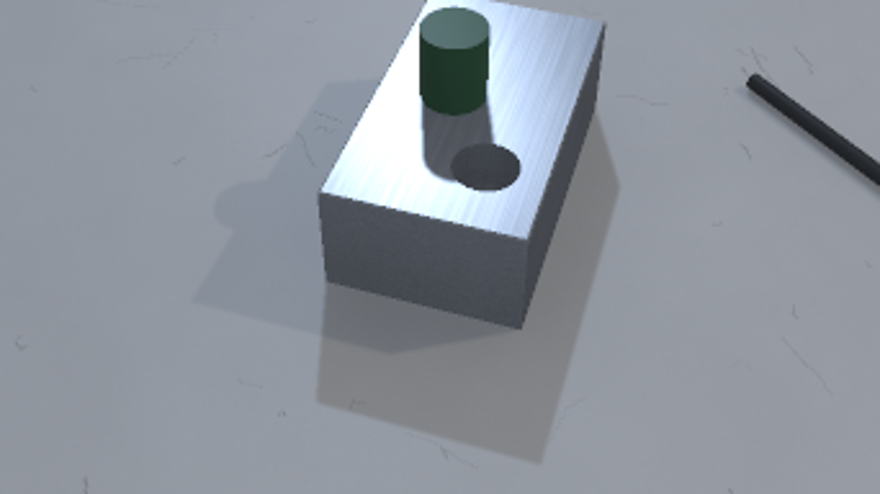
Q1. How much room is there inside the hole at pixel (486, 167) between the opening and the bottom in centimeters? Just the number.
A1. 1.2

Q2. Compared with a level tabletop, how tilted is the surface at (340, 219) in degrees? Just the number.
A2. 90

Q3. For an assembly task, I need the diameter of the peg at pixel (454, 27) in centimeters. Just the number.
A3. 1.6

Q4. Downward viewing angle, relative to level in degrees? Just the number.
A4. 48

